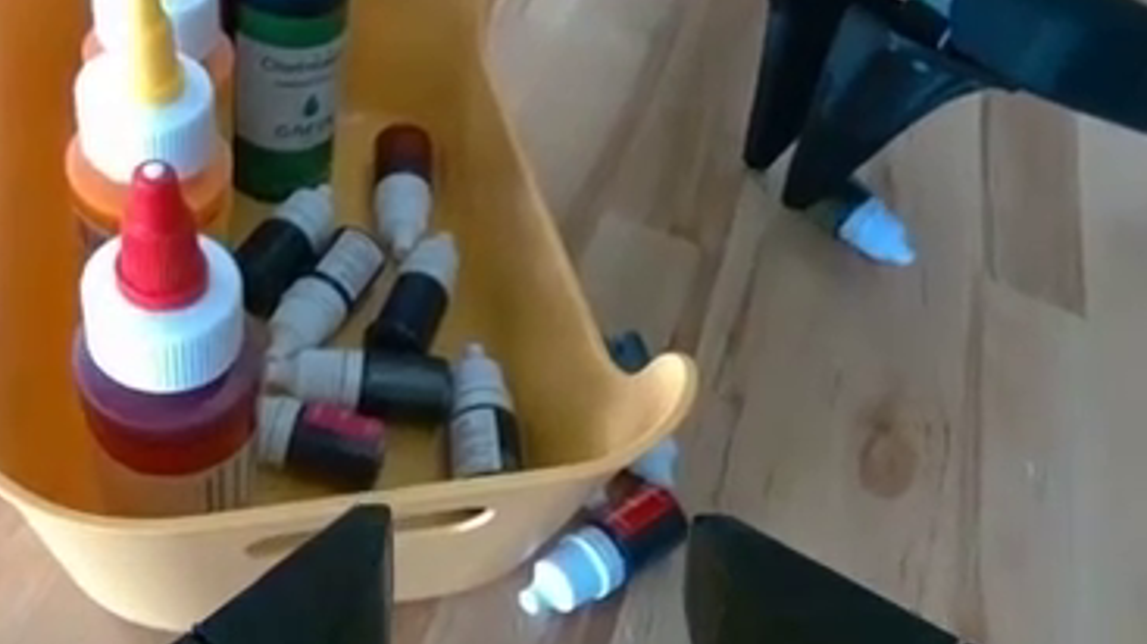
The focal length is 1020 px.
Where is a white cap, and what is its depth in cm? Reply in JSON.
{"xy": [164, 351], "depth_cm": 17.4}
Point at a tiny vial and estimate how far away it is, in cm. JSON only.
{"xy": [482, 429], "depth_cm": 26.1}
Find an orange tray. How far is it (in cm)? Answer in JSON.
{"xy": [157, 567], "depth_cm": 18.4}
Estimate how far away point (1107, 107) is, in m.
0.271
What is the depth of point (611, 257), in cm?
34.1
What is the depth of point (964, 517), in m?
0.303
